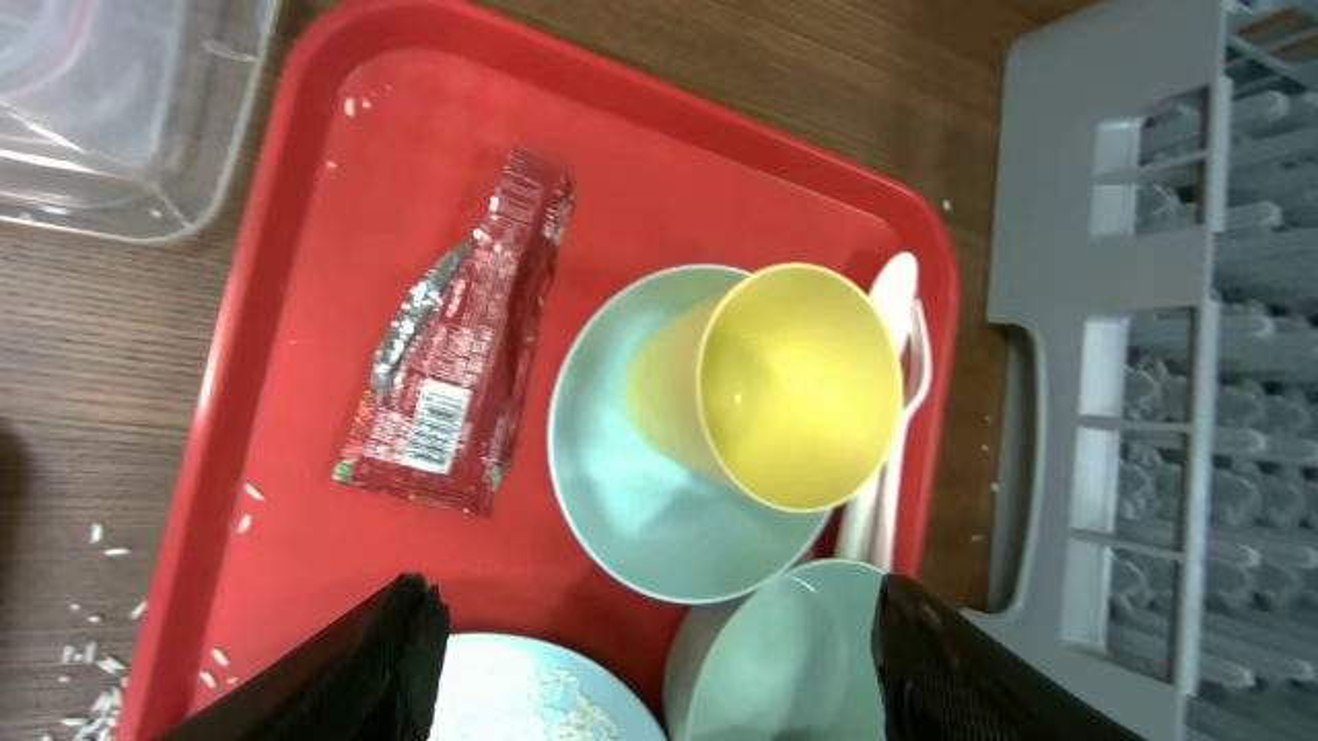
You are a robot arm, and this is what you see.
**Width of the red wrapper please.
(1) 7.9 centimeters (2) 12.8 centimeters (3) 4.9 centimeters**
(3) 4.9 centimeters

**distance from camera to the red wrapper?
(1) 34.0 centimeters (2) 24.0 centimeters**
(2) 24.0 centimeters

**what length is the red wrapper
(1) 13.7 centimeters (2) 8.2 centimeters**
(1) 13.7 centimeters

